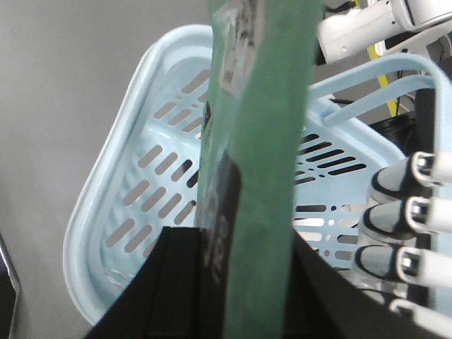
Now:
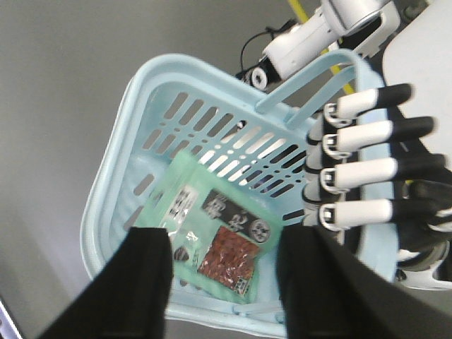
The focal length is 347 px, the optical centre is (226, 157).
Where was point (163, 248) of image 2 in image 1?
on the gripper
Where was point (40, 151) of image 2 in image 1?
[50, 100]
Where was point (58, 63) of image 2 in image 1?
[84, 11]
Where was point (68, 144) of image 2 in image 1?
[80, 98]
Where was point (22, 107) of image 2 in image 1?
[39, 51]
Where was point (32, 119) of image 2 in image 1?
[48, 66]
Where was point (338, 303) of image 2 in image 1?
on the gripper
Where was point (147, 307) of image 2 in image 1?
on the gripper
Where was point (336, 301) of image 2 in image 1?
on the gripper
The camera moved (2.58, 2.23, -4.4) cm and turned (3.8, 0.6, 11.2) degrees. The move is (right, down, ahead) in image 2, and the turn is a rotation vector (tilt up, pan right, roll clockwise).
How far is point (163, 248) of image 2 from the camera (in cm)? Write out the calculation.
Same point in image 1: it moves with the camera, so can't triangulate
Depth ≈ 10.4 cm
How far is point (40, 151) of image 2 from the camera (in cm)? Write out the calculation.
Same point in image 1: (50, 100)
Lens distortion: small
With the camera's turn undone = (50, 100) rotated by (-3.8, -0.6, -11.2) degrees = (41, 159)
Parallax in y = 159 - 151 = 8 px, too small to triangulate
Depth ≈ 101.0 cm
